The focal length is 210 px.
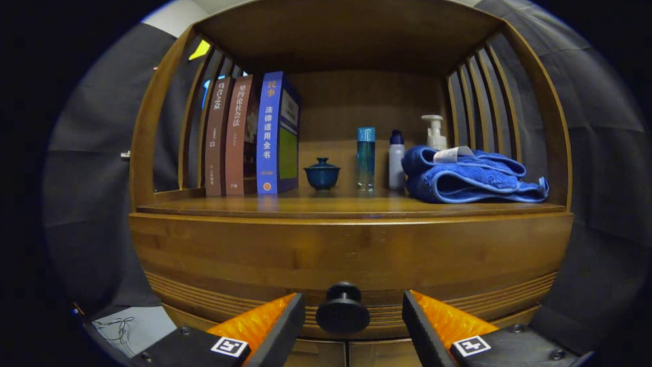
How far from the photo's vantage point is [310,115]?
1.671ft

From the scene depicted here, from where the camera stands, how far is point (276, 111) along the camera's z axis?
357mm

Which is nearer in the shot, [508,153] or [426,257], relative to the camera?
[426,257]

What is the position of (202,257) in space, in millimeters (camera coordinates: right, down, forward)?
(-120, 74, 167)

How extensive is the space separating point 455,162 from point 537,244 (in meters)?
0.146

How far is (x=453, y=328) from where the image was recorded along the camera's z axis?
0.226 feet

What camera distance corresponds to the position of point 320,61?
45.7cm

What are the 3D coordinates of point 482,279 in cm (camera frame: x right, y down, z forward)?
(14.4, 10.0, 14.1)

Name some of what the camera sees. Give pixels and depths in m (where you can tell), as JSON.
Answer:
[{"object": "knob", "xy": [342, 309]}, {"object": "cluttered countertop", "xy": [350, 207]}, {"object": "wooden cabinet", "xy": [350, 251], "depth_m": 0.153}]

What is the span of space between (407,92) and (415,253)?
0.492m

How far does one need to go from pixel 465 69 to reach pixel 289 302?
569 millimetres

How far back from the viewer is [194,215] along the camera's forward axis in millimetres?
178

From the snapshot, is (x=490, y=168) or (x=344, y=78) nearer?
(x=490, y=168)

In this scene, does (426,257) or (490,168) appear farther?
(490,168)

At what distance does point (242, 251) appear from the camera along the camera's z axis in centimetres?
16.2

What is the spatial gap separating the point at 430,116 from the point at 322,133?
253 mm

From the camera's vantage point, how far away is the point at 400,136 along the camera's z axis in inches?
16.22

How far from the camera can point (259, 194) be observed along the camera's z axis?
0.363 meters
